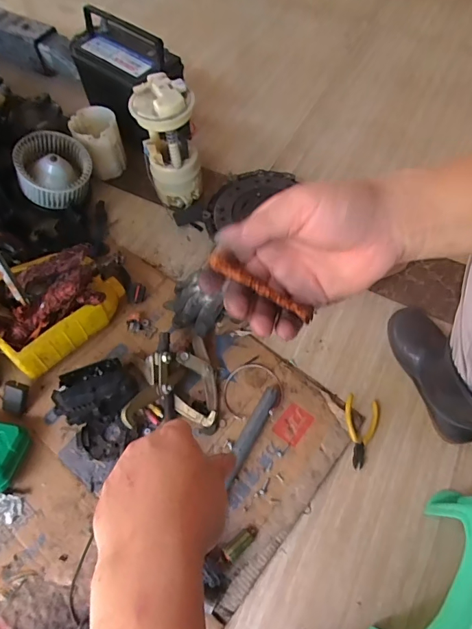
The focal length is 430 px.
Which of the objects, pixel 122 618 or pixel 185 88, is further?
pixel 185 88

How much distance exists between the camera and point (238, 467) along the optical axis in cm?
67.4

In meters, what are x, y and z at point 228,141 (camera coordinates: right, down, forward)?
(-0.019, -0.446, 1.098)

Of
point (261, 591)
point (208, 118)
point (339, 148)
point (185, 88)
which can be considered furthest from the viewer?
point (208, 118)

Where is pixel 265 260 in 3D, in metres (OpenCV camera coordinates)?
(0.022, -0.040, 0.315)

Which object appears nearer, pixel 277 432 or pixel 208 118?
pixel 277 432

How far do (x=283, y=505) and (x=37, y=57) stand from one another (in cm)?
133.8

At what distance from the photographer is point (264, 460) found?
684 millimetres

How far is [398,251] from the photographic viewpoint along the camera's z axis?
11.29 inches

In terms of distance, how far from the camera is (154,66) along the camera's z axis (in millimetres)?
911

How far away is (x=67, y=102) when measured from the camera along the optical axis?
130.1 cm

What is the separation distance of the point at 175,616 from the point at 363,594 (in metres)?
0.526

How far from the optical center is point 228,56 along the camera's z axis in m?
1.486

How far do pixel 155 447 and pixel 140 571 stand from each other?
0.260 feet

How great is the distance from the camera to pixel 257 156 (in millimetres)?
1107

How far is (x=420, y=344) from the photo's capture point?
73.8 centimetres

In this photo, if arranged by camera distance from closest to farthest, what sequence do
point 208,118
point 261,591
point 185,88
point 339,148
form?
point 261,591 < point 185,88 < point 339,148 < point 208,118

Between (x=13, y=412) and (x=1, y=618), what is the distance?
293 millimetres

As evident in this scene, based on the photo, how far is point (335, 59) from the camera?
1225 mm

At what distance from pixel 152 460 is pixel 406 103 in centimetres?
130.0

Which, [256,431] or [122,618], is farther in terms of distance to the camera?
[256,431]

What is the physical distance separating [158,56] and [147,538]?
94.3 cm

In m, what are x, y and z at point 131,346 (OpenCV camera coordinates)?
(-0.196, 0.060, 0.799)
